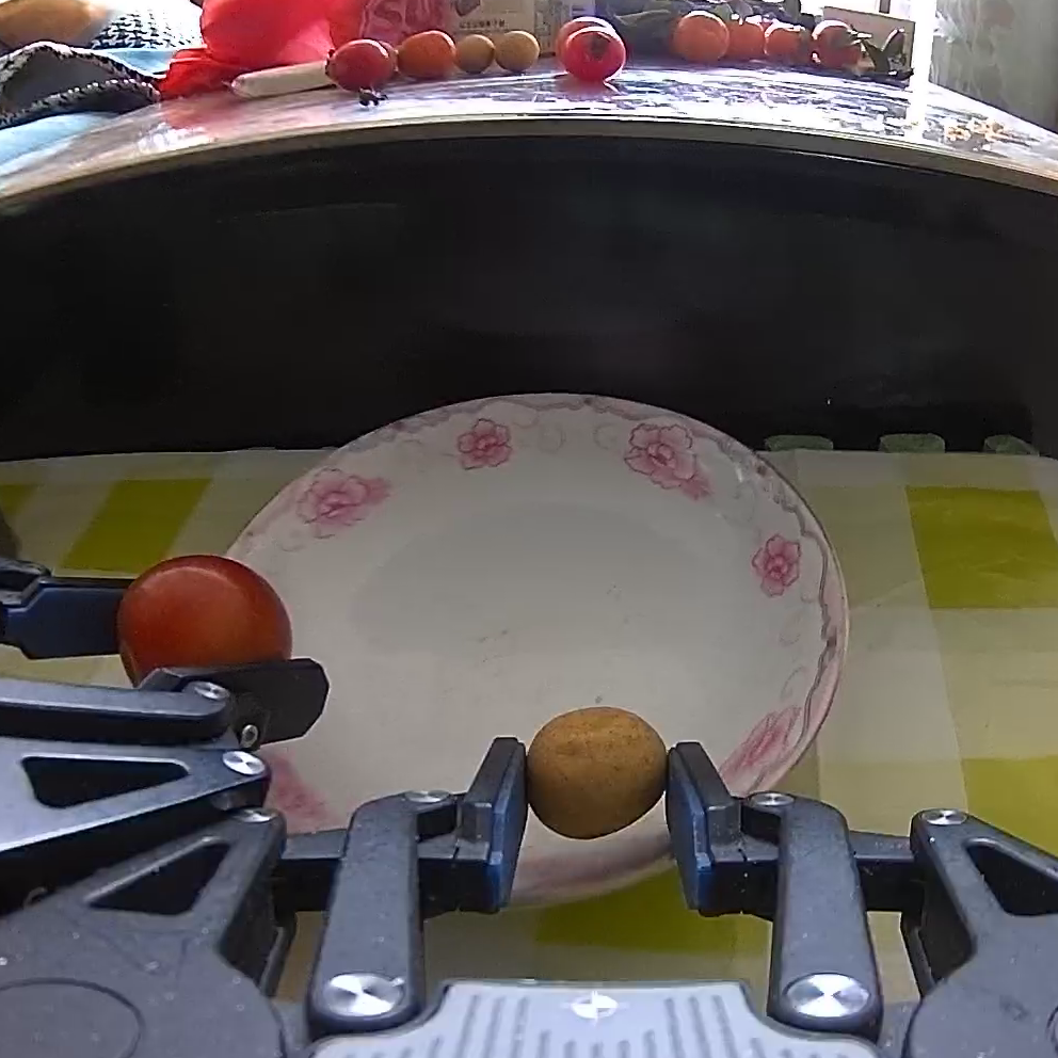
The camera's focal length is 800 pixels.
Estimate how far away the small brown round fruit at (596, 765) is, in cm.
13.9
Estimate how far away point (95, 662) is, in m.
0.237
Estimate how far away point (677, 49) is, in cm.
45.9
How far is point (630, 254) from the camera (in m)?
0.250
